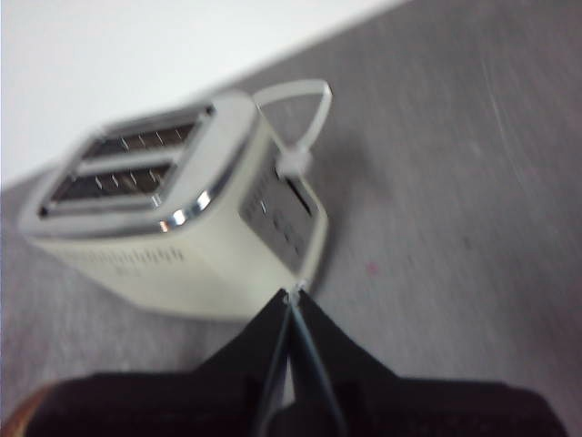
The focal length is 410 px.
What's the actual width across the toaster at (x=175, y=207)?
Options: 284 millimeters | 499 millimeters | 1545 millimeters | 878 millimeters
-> 284 millimeters
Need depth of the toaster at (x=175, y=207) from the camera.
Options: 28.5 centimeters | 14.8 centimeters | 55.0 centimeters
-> 28.5 centimeters
